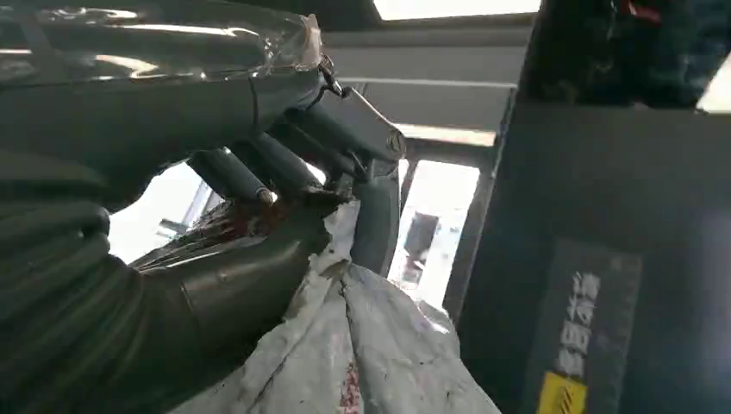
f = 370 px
How far back from the lens is the spot at pixel [549, 68]?
Around 30.7 centimeters.

Tell me the distance from the viewpoint to the spot at pixel [553, 62].
Around 30.8 centimeters.

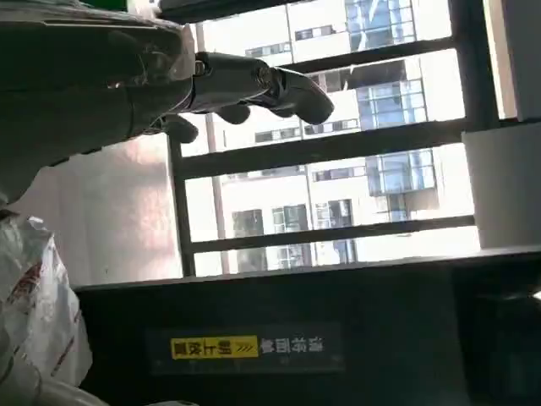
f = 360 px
How far back from the lens is the spot at pixel [407, 279]?
Around 34.8 centimeters.

Tell me the distance from the viewpoint to the spot at pixel [130, 381].
Around 38.1 centimeters.

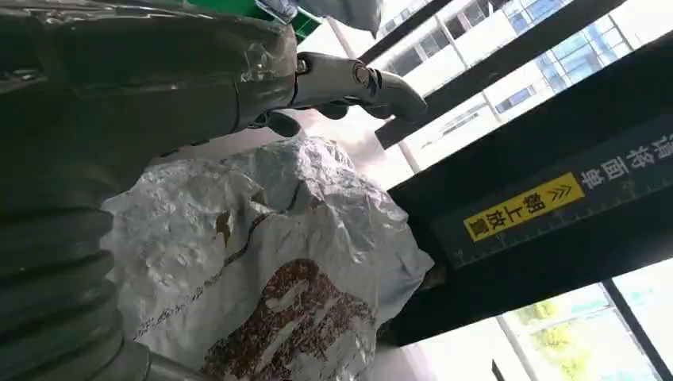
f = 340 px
How far back from the lens is the spot at pixel [445, 237]?
Around 31.6 centimeters.

Tell me the distance from the viewpoint to the spot at pixel [487, 196].
Around 29.6 centimeters.

